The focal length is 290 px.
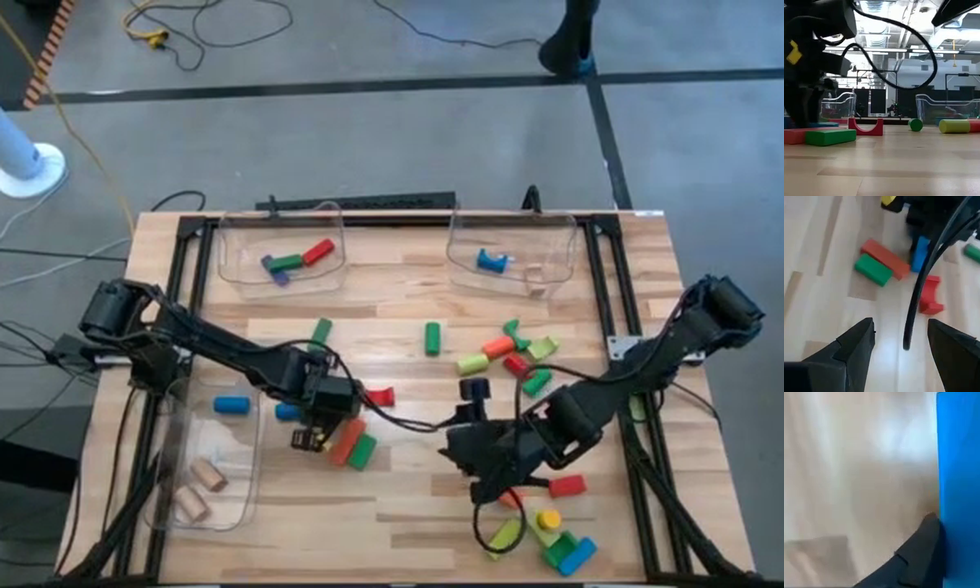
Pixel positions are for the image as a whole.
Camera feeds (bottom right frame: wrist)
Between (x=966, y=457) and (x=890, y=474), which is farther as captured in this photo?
(x=890, y=474)

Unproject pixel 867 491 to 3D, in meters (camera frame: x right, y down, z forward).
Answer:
(-0.005, 0.000, 0.121)

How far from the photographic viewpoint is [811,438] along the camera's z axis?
12.3cm

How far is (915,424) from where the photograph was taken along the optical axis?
0.356 feet

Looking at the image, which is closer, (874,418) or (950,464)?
(950,464)

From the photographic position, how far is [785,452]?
128 millimetres

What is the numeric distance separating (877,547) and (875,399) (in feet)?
0.197

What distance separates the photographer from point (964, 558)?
9.0 cm

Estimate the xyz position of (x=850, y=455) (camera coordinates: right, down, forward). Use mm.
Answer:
(-12, -14, 120)

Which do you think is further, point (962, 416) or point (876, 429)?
point (876, 429)

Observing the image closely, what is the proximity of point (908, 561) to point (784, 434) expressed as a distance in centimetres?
8.2

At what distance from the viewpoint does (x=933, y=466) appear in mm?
110

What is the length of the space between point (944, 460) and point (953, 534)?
0.078 feet

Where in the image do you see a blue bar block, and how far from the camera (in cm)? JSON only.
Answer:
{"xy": [975, 488], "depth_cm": 8.5}

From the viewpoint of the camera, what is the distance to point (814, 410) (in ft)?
0.394

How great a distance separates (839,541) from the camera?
0.130m

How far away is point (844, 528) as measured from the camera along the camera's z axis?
12.8 centimetres
